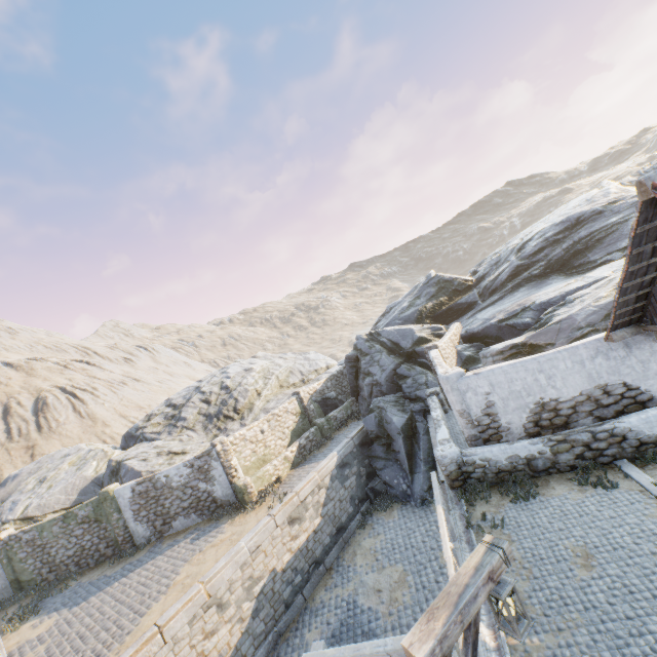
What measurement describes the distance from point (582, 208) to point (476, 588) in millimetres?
24394

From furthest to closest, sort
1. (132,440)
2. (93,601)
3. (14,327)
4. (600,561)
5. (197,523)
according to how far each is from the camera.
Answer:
(14,327) → (132,440) → (197,523) → (93,601) → (600,561)

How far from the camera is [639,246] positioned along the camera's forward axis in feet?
19.2

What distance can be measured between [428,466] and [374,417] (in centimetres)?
361

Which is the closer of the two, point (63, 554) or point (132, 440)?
point (63, 554)

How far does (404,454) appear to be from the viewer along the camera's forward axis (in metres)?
16.1

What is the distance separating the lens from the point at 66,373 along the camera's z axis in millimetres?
52188

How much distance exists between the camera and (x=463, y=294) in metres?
25.3

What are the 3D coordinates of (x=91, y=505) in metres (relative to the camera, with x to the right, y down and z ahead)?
(-11.55, 8.64, 16.03)

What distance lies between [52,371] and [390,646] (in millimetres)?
64048

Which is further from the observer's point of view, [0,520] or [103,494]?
[0,520]

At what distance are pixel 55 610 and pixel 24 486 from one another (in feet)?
36.2

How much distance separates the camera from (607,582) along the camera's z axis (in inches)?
222

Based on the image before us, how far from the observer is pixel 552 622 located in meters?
5.41

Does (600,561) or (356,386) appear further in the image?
(356,386)

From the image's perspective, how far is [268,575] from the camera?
1208cm

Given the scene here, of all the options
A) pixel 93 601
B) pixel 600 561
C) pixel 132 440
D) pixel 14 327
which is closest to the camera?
pixel 600 561

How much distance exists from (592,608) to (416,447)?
10.8 m

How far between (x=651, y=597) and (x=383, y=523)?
11389mm

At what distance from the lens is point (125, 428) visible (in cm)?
4247

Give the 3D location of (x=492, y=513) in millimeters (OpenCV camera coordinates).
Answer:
(4120, 4662, 8266)

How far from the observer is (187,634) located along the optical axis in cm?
979

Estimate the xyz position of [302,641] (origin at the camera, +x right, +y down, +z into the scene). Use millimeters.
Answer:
(-880, 10504, 11039)
